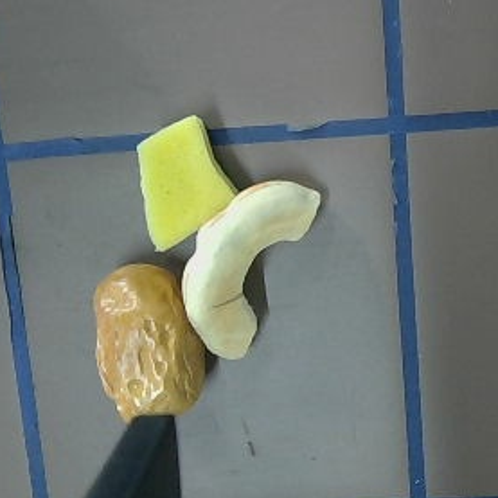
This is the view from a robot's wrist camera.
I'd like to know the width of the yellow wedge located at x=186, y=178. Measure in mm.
49 millimeters
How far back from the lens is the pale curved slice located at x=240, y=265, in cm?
47.5 centimeters
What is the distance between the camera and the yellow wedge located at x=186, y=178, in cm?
48.8 centimeters
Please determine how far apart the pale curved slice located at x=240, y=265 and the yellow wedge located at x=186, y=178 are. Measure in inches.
2.4 inches
